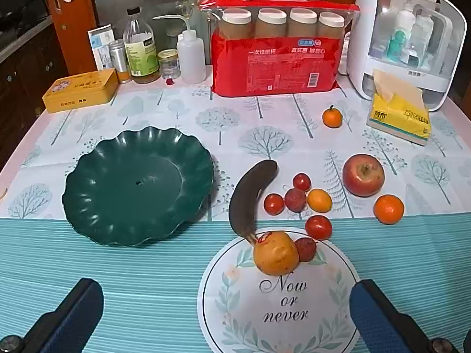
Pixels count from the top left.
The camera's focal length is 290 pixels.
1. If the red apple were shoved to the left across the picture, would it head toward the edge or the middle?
the middle
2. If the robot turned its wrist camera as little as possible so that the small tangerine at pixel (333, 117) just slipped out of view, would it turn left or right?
left
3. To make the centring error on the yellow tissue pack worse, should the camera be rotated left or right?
left
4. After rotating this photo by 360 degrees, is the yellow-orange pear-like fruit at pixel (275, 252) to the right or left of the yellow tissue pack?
left
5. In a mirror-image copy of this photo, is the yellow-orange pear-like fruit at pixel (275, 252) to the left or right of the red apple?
right
